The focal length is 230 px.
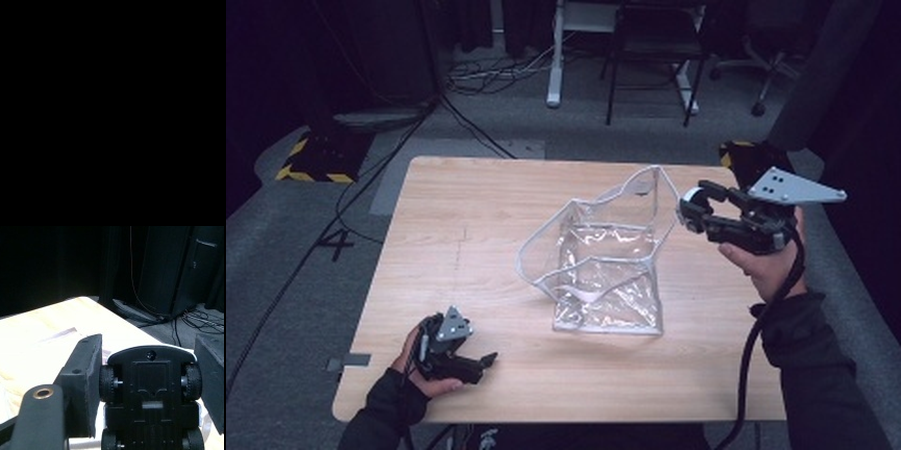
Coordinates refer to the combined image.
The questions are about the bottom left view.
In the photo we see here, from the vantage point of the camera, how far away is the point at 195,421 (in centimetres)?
9.1

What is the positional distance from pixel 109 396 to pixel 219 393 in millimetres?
42

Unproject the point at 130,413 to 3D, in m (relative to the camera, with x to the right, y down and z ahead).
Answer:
(0.008, 0.031, 0.093)

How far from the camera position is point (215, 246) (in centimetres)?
183.5

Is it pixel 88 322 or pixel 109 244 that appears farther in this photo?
pixel 109 244

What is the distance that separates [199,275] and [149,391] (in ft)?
6.65

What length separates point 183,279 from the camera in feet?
5.62

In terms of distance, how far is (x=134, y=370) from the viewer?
93 millimetres

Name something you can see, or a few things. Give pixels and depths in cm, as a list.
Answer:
- toy car [147, 404]: 9.2 cm

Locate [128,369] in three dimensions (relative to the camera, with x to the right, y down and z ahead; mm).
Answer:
(7, 13, 93)

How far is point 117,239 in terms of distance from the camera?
1.62 metres

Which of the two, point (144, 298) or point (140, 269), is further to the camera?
point (144, 298)

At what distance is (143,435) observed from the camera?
9.2 centimetres

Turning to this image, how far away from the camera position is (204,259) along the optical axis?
5.965ft

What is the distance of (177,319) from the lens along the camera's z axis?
2038 millimetres

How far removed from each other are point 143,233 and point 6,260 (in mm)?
1003

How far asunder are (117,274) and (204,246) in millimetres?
734

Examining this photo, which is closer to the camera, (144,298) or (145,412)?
(145,412)
